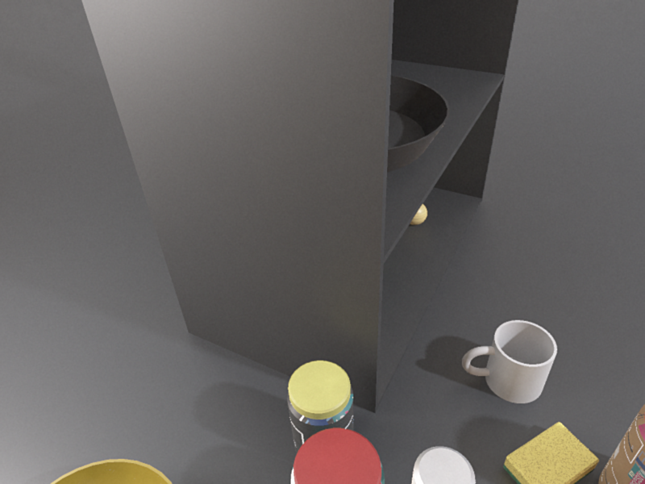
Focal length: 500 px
Query: Am I right that the jar @ (318, 400) is closer to the camera than the mug @ (510, 372), or not?
Options: Yes | No
Result: Yes
Query: I want to know how far the sponge @ (551, 459) is from the camera.
Options: 88.0 centimetres | 56.0 centimetres
Result: 56.0 centimetres
Query: Measure how far the jar @ (318, 400) and the mug @ (510, 372) are from each other.
Options: 41.2 centimetres | 25.0 centimetres | 15.1 centimetres
Result: 25.0 centimetres
Query: Report the depth value at the point at (407, 457).
Options: 88.9 centimetres | 39.7 centimetres | 59.4 centimetres | 26.5 centimetres
Result: 59.4 centimetres
Query: What depth does the camera see the point at (365, 407) at?
Options: 146.2 centimetres | 97.1 centimetres | 64.4 centimetres | 220.1 centimetres
Result: 64.4 centimetres
